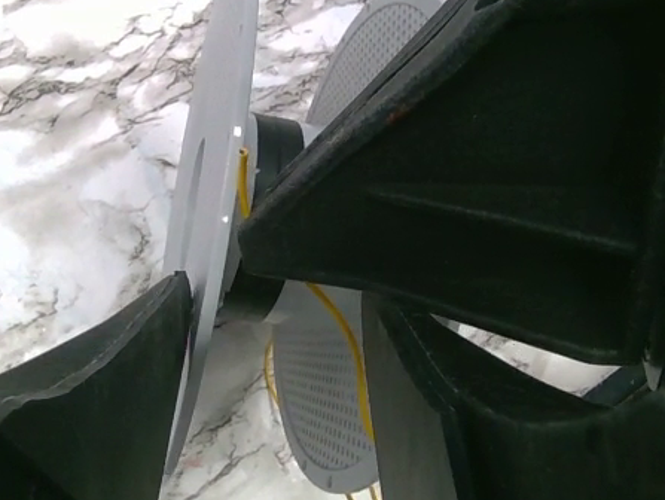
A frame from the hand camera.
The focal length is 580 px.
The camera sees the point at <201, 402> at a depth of 12.1 in.
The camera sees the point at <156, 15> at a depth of 13.4 in.
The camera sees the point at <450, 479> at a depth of 2.9 in.
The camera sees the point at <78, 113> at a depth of 12.3 in.
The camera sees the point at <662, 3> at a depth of 2.8 in.
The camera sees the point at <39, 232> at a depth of 11.6 in.
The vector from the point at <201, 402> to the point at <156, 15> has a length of 8.9 in.
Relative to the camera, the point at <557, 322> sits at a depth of 4.1 in.
